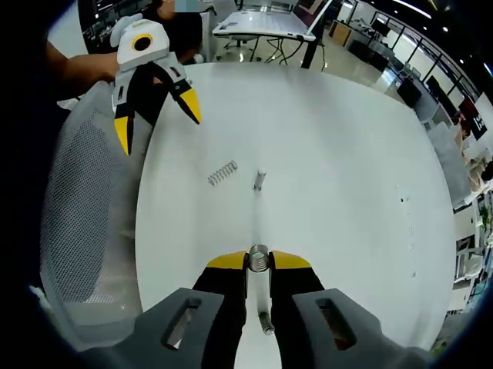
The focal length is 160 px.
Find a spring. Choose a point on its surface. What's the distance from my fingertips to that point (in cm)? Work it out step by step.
Where the fingertips would meet: pixel (257, 255), depth ~ 12.5 cm
Spring: pixel (229, 168), depth ~ 27.0 cm
Forward = object depth - fingertip depth = 27.0 - 12.5 = 14.5 cm
Right of the fingertips ~ -4.2 cm
Down from the fingertips ~ -8.2 cm
Distance = sqrt(forward**2 + right**2 + down**2) = sqrt(14.5**2 + (-4.2)**2 + (-8.2)**2) = 17.2 cm
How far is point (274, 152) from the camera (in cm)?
29.2
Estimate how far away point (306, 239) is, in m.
0.234
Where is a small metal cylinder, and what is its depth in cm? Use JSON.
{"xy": [260, 174], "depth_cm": 20.7}
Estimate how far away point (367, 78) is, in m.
2.251
